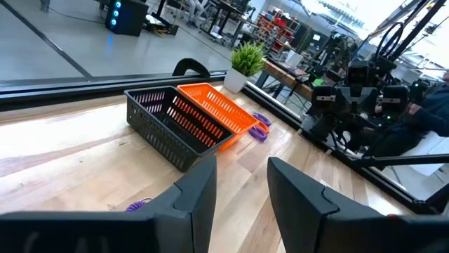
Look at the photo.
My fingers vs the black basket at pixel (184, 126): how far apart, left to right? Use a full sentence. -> With respect to the gripper tips, the lateral displacement of the black basket at pixel (184, 126) is 3.5 in left.
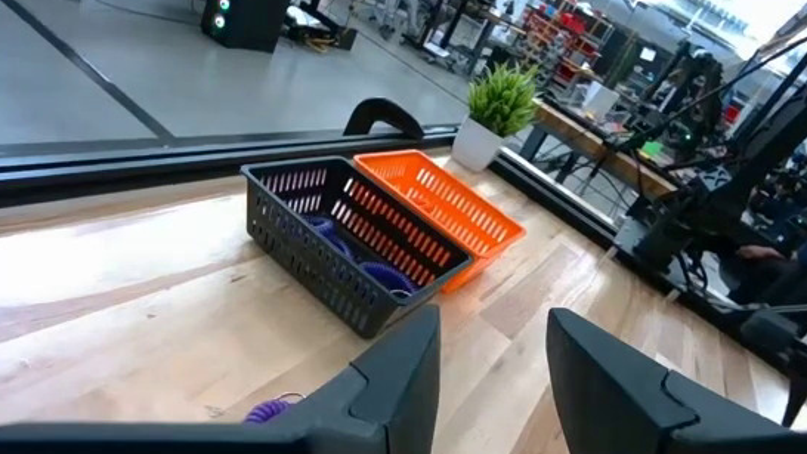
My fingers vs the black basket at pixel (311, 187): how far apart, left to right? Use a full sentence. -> With respect to the gripper tips, the lateral displacement of the black basket at pixel (311, 187) is 5.4 in left.
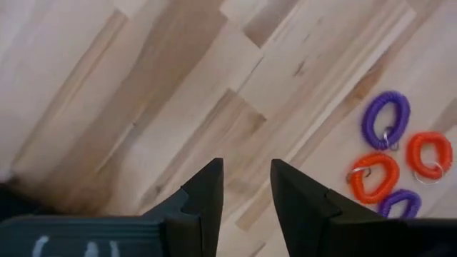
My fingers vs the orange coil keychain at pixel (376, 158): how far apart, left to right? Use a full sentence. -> With respect to the gripper tips, the lateral displacement of the orange coil keychain at pixel (376, 158) is 5.4 in right.
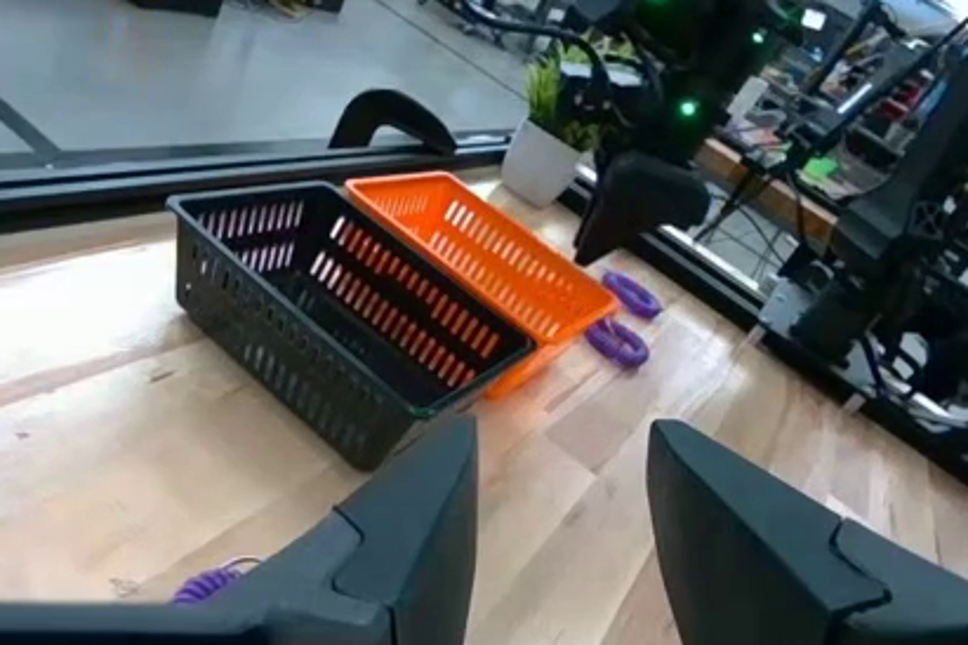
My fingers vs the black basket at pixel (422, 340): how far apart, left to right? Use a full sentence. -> With respect to the gripper tips, the lateral displacement of the black basket at pixel (422, 340) is 2.3 in left.
